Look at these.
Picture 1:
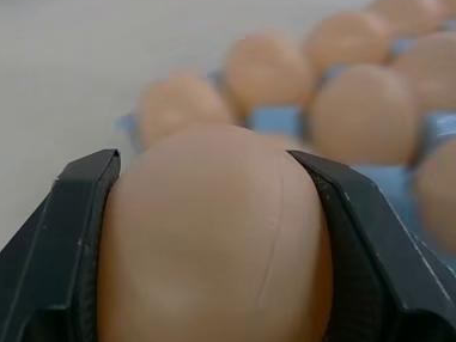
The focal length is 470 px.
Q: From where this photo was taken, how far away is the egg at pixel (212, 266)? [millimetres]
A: 68mm, roughly.
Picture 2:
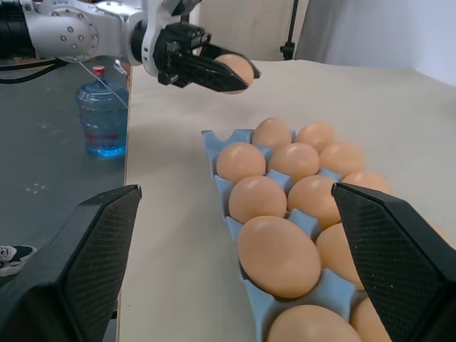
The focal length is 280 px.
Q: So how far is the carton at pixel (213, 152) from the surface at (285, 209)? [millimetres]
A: The distance is about 85mm.
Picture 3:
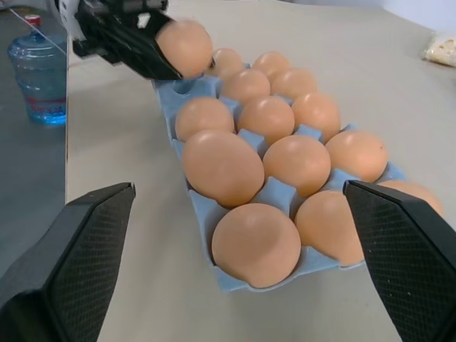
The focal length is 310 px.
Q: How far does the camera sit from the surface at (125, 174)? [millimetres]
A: 223mm, roughly.
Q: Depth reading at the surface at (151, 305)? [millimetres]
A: Somewhere near 154mm.
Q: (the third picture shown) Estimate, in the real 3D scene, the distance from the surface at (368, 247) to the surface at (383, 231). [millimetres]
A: approx 10mm
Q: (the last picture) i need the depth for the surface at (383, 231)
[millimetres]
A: Its depth is about 81mm.
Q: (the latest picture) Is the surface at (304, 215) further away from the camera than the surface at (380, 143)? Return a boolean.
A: false
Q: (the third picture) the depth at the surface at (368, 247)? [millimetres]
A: Its depth is about 89mm.
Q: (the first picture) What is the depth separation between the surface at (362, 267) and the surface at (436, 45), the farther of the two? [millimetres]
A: Around 119mm, I think.
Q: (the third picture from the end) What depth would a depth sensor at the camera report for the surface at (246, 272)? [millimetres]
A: Roughly 68mm.
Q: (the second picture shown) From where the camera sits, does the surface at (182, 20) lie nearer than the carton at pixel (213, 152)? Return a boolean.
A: false
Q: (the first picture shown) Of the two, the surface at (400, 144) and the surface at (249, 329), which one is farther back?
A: My answer is the surface at (400, 144).
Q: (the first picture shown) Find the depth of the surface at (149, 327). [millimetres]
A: It's about 67mm away.
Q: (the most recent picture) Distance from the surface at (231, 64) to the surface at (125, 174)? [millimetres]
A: ~146mm
